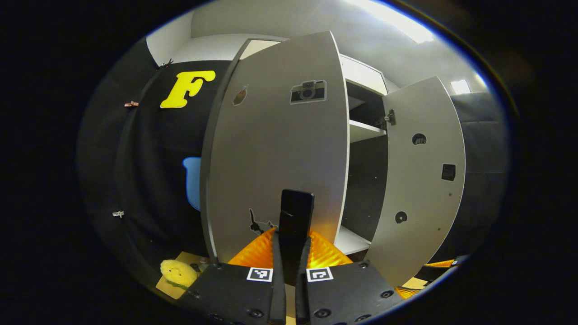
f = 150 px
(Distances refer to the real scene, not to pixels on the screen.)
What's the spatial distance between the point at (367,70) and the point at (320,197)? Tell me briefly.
~56.6 centimeters
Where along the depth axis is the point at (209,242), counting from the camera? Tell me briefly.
That's 25.2 centimeters.
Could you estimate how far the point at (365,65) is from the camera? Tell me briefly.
Estimated at 37.4 centimeters.
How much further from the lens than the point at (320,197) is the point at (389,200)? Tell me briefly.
The gap is 21.0 centimeters.
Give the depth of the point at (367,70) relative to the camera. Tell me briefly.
It's about 37.4 centimeters away.
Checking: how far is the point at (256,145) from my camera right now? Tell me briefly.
Maybe 19.2 centimeters.
